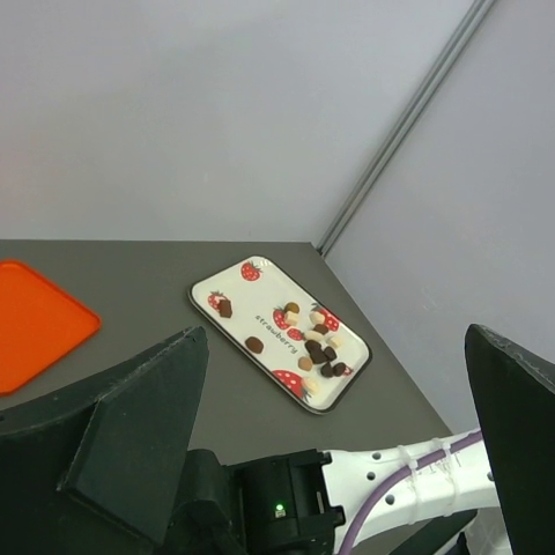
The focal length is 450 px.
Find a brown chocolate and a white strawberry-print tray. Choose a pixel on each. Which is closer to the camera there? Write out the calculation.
Brown chocolate: at (254, 346), depth ≈ 84.1 cm
White strawberry-print tray: at (258, 288), depth ≈ 96.9 cm
Comparison: 84.1 < 96.9
Closer: brown chocolate
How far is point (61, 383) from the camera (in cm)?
61.3
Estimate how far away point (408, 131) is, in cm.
105.7
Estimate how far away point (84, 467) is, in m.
0.078
